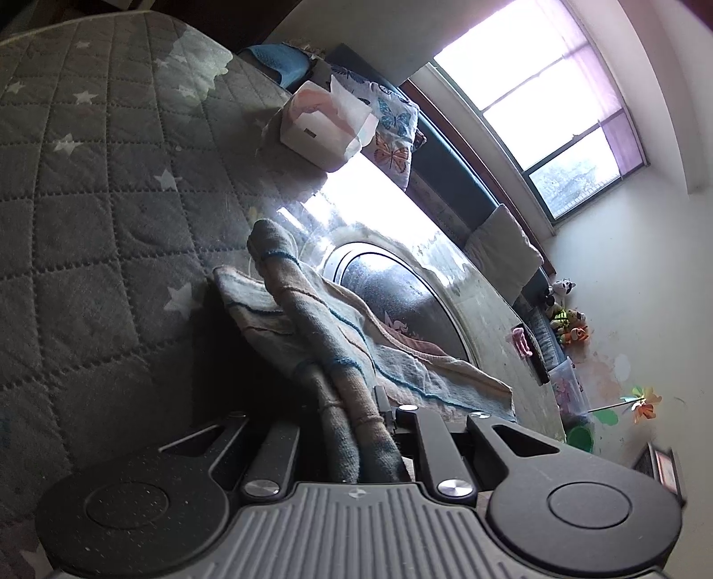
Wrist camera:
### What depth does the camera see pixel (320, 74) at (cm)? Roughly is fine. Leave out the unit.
122

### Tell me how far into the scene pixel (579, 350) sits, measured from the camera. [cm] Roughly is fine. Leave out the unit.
211

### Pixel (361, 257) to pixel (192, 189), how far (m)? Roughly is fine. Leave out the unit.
0.19

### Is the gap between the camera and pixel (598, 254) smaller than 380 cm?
yep

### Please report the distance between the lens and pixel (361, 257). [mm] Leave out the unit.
349

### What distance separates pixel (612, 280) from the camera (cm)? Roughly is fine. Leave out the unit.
212

